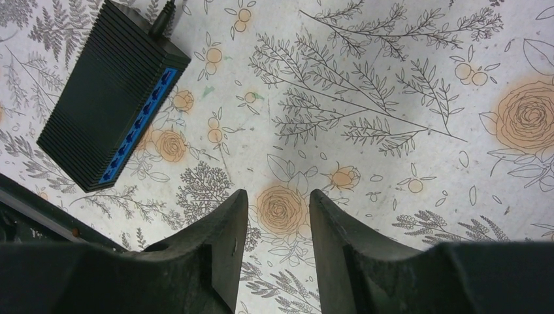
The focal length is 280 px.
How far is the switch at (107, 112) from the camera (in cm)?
23.0
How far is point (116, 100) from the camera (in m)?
0.213
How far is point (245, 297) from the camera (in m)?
0.240
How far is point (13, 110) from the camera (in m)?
0.280
